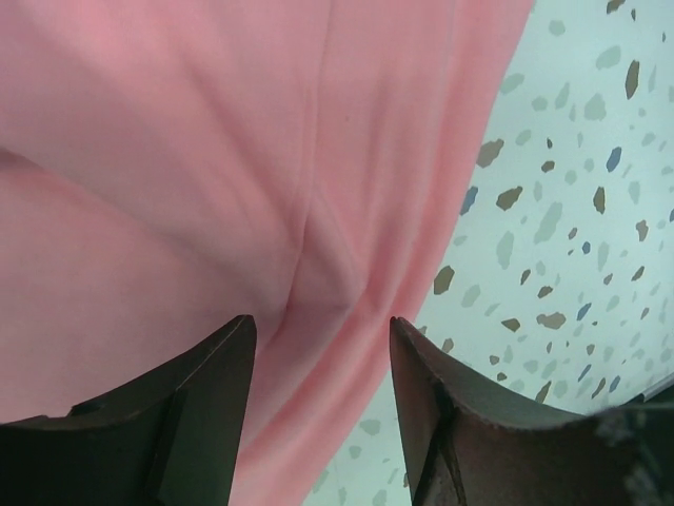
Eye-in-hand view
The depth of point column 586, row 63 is 22 centimetres.
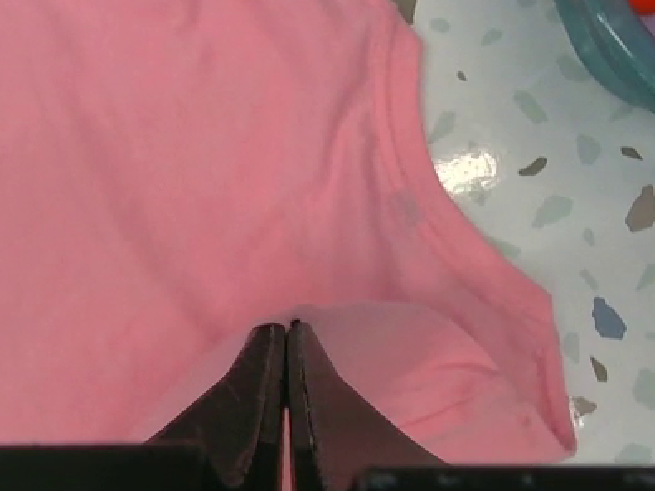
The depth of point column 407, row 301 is 31 centimetres.
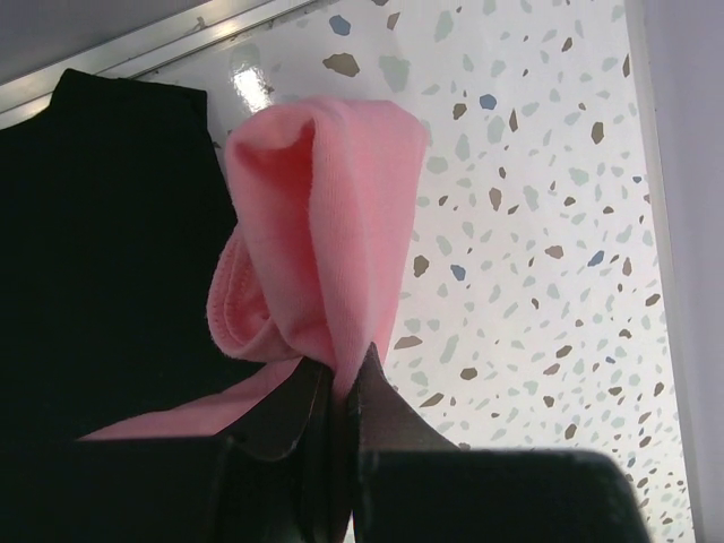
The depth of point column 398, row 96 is 33 centimetres.
